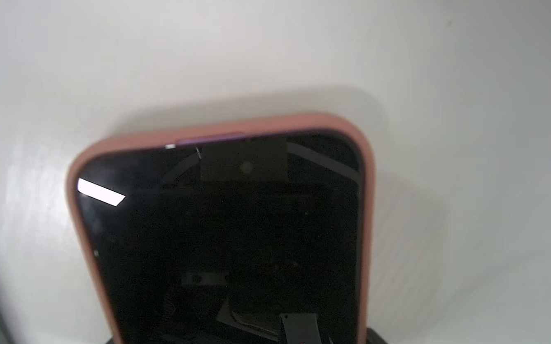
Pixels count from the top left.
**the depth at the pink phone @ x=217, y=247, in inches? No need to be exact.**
3 inches.

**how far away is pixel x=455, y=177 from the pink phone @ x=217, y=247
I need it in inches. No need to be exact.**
3 inches.

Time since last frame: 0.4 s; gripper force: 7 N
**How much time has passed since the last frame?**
0.4 s have passed since the last frame.

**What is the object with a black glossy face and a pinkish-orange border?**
A phone in a case

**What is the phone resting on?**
The phone is resting on a white surface.

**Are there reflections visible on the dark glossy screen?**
Yes, there are reflections visible on the screen.

